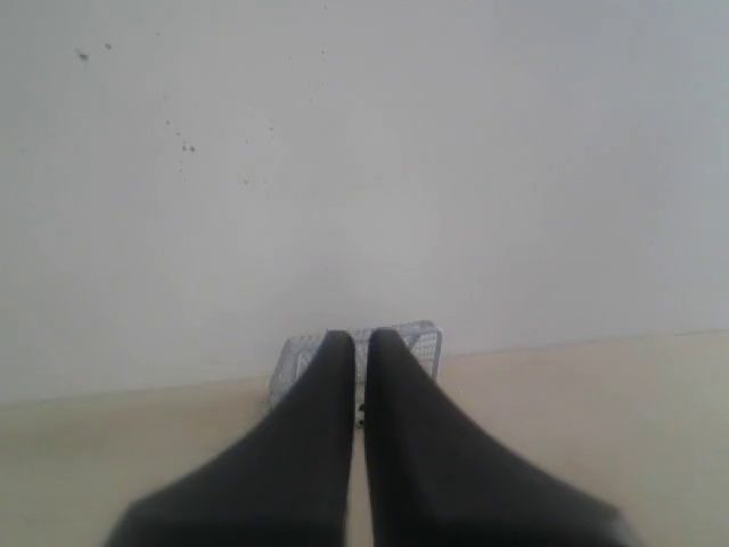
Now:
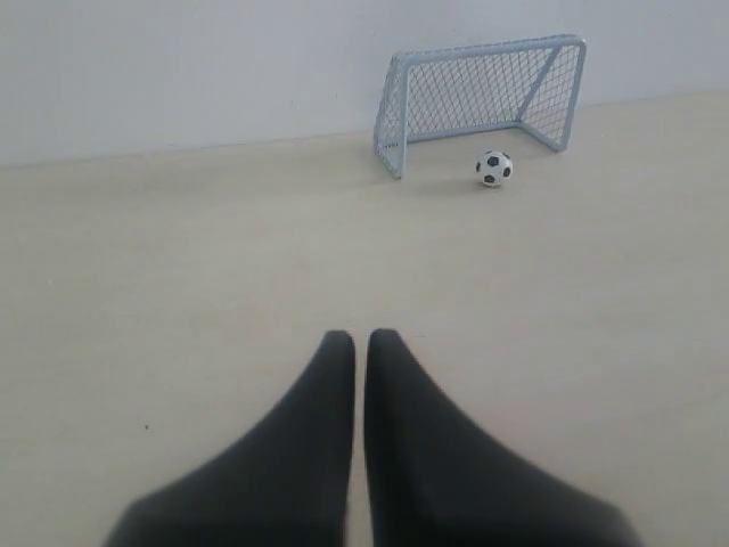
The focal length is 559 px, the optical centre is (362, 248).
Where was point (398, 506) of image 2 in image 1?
on the gripper
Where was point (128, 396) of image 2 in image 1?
out of view
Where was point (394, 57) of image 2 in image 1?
[289, 340]
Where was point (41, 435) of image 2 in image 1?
out of view
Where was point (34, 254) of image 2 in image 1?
out of view
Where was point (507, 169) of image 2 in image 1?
hidden
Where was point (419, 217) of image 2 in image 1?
hidden
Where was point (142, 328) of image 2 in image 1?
out of view
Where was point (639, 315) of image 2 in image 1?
out of view
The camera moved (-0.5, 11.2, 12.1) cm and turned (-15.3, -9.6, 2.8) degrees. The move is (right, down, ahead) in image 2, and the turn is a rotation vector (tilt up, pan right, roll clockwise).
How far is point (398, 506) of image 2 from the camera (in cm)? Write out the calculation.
Match in image 1: it moves with the camera, so can't triangulate
Depth ≈ 6.3 cm
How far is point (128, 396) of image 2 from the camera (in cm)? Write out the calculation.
Match in image 1: out of view, so can't triangulate
Depth ≈ 34.6 cm
